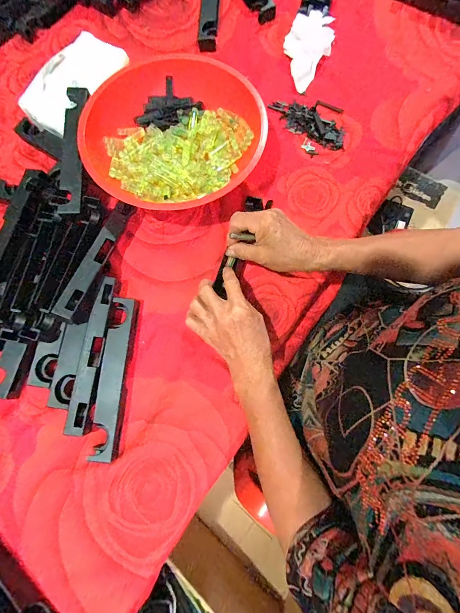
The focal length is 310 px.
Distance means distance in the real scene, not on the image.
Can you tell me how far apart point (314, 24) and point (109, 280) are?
0.533 metres

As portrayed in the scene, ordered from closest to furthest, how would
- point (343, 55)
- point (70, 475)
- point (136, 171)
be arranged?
point (70, 475) < point (136, 171) < point (343, 55)

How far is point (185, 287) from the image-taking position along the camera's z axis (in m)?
0.430

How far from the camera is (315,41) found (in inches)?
19.48

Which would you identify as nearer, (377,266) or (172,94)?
(377,266)

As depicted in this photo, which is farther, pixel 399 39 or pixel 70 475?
pixel 399 39

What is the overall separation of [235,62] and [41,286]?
49.7 centimetres

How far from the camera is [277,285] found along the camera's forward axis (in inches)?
16.98

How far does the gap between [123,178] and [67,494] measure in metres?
0.416

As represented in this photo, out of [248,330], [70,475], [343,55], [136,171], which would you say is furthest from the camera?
[343,55]

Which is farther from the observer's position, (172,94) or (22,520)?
(172,94)

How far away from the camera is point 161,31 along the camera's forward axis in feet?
1.787

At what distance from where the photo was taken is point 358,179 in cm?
46.5

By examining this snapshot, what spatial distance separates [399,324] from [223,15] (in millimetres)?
614

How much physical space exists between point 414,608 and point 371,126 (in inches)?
22.17

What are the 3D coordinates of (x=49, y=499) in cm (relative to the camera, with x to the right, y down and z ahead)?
(-21.5, 22.9, 38.1)

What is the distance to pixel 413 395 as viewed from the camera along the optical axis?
9.00 inches

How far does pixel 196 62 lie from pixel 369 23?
1.145 feet

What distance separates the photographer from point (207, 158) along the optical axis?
44.9cm

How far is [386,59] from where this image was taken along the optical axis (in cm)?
51.3

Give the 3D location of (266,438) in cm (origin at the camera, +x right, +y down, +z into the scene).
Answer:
(4.0, 14.3, 34.5)

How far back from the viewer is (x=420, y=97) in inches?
19.58

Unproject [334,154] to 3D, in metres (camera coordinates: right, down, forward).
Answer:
(0.165, -0.241, 0.475)
